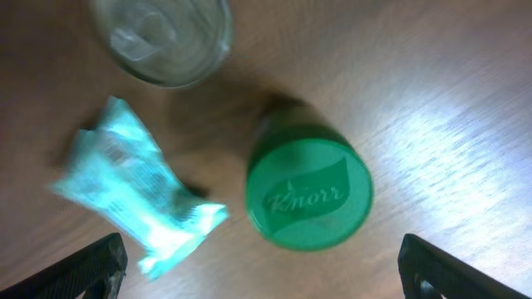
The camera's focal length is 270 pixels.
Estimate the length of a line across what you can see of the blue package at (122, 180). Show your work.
Actual size ≈ 12.8 cm
Edge pixels: (78, 135), (191, 251)
Size in the image = √((191 - 78)² + (251 - 135)²) = 162 px
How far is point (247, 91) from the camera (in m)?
0.202
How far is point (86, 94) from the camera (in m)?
0.203
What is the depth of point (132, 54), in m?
0.163
